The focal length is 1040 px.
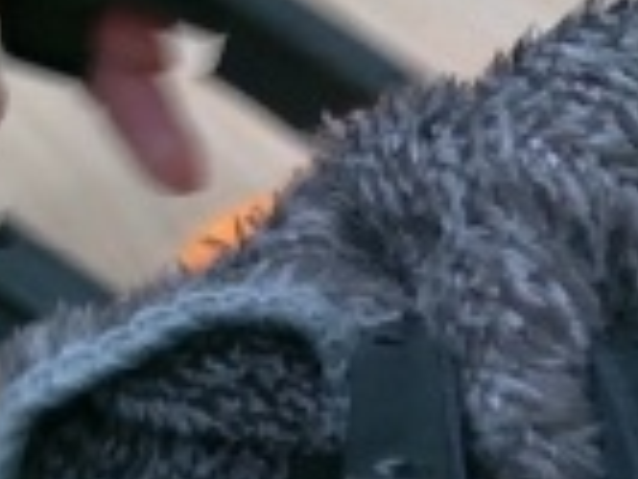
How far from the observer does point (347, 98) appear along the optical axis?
0.165 m

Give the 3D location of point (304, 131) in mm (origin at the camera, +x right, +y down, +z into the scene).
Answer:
(-2, -18, 176)

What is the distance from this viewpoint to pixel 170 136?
0.663 ft

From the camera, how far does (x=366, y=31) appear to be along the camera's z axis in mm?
382

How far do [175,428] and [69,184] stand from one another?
9.05 inches

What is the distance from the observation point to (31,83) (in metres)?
0.371

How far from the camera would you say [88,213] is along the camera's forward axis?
317mm

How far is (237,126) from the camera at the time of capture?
342 mm

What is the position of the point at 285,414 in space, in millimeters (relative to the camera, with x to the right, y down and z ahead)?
(-3, 17, 101)

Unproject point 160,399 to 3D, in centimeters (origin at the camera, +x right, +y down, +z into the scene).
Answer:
(-1.6, 1.7, 10.9)

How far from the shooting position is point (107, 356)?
0.343 ft

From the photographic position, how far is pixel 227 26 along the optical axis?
16.9 centimetres

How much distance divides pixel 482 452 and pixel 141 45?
127mm

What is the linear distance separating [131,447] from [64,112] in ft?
0.863

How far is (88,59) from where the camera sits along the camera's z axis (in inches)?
7.78

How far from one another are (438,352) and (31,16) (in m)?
0.131
